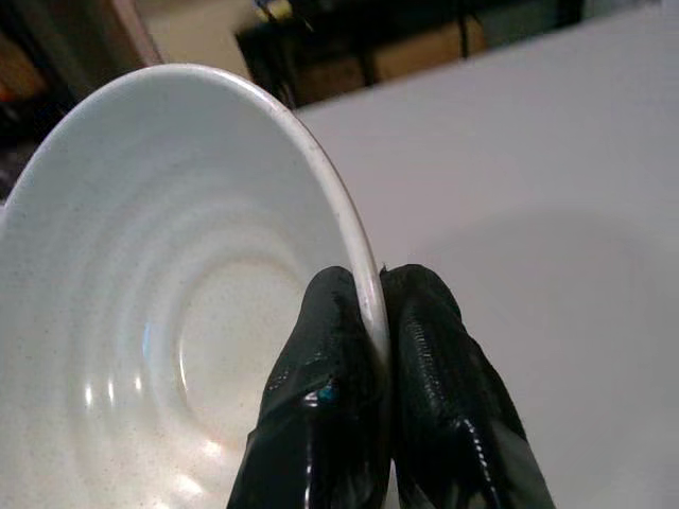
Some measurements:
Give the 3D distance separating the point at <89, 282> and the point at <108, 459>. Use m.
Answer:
0.063
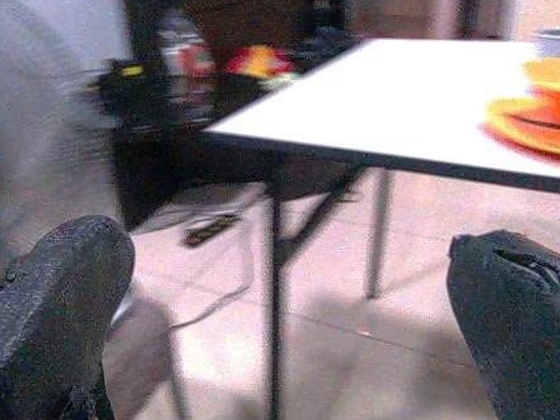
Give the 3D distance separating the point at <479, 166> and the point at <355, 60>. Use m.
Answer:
0.469
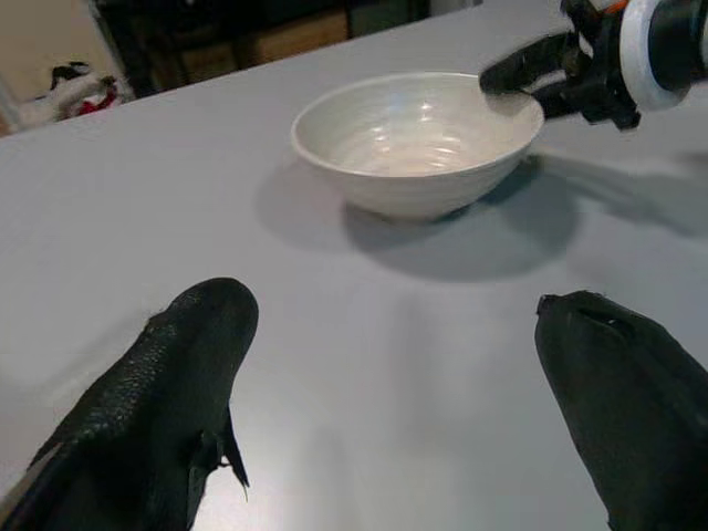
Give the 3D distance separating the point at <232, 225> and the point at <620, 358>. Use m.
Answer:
0.290
